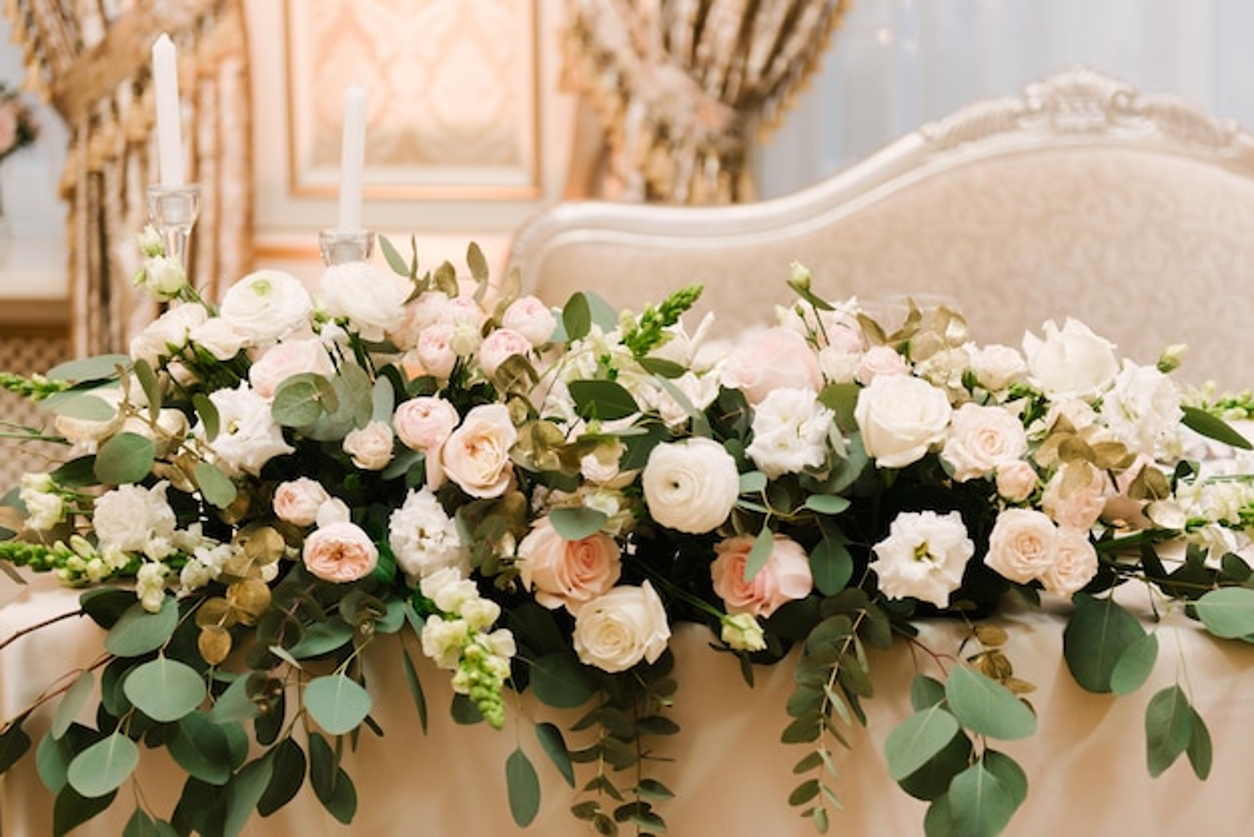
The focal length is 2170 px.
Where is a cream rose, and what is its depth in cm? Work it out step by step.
Position in the image: (567, 567)
Endpoints: (519, 557), (619, 573)
Apparent size = √((619 − 519)² + (573 − 557)²) = 101 px
True size ≈ 7.2 cm
Depth = focal length × true size ÷ apparent size = 2170 × 7.2 ÷ 101 = 154.7 cm
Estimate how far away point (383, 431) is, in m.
1.584
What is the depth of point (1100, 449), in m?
1.530
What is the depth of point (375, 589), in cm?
159.4
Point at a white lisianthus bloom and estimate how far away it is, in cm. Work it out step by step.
Position in the image: (924, 557)
Endpoints: (880, 589), (964, 525)
Apparent size = √((964 − 880)² + (589 − 525)²) = 106 px
True size ≈ 7.5 cm
Depth = focal length × true size ÷ apparent size = 2170 × 7.5 ÷ 106 = 153.5 cm
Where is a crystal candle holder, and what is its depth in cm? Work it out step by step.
Position in the image: (175, 217)
Endpoints: (171, 187), (185, 269)
Apparent size = √((185 − 171)² + (269 − 187)²) = 83 px
True size ≈ 6.5 cm
Depth = focal length × true size ÷ apparent size = 2170 × 6.5 ÷ 83 = 169.9 cm
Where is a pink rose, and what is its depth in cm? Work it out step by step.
Position in the image: (768, 577)
Endpoints: (714, 577), (810, 575)
Apparent size = √((810 − 714)² + (577 − 575)²) = 96 px
True size ≈ 6.9 cm
Depth = focal length × true size ÷ apparent size = 2170 × 6.9 ÷ 96 = 156.0 cm
